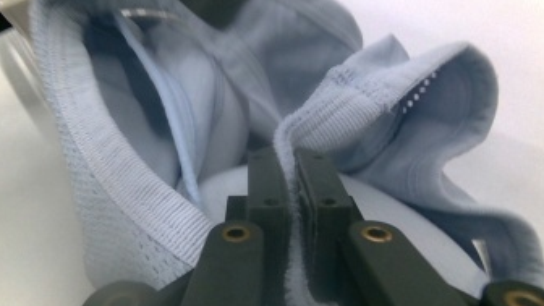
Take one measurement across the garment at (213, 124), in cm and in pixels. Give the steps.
Actual size: about 15.2 cm
Edges: (56, 121), (485, 130)
Apparent size = sqrt((485 - 56)^2 + (130 - 121)^2) = 429 px
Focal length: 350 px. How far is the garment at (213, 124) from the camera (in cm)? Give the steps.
Depth = focal length * actual size / apparent size = 350 * 15.2 / 429 = 12.4 cm
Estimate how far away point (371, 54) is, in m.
0.145
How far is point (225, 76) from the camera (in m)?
0.164
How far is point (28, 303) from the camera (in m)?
0.187
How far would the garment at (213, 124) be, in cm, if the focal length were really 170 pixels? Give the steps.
Depth = focal length * actual size / apparent size = 170 * 15.2 / 429 = 6.0 cm
